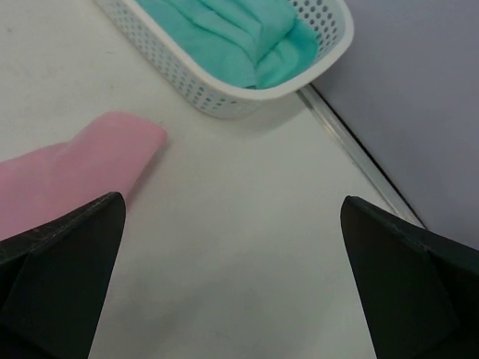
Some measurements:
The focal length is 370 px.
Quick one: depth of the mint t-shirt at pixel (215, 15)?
around 434 mm
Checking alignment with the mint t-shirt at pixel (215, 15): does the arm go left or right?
left
